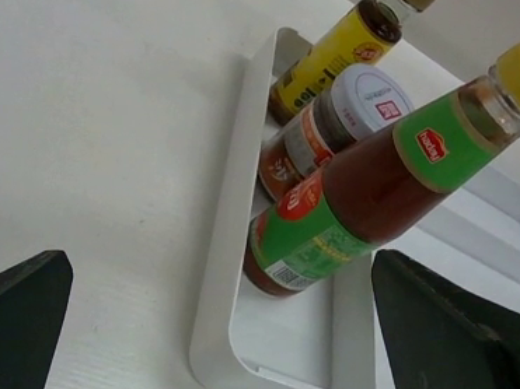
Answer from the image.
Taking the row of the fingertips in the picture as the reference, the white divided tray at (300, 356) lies below it.
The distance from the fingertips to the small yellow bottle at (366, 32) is 0.248 m.
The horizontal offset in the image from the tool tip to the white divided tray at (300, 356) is 0.043 m to the right.
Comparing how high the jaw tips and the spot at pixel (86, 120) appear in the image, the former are lower.
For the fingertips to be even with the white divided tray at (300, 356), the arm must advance 0.053 m.
